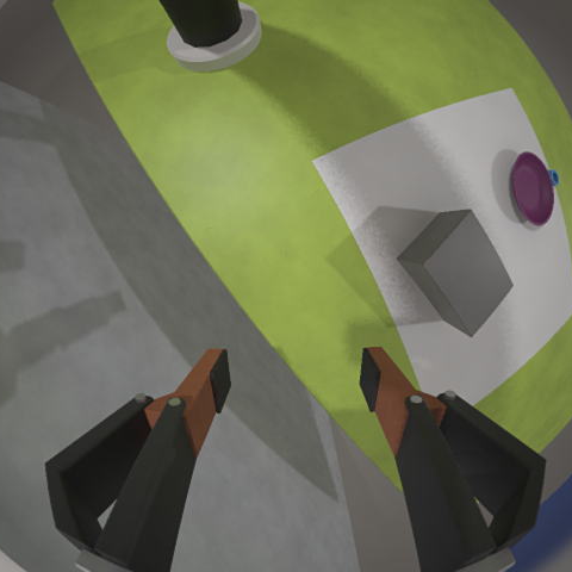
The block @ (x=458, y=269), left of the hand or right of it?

Right

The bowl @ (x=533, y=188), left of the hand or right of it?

Right

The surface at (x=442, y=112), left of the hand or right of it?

Right

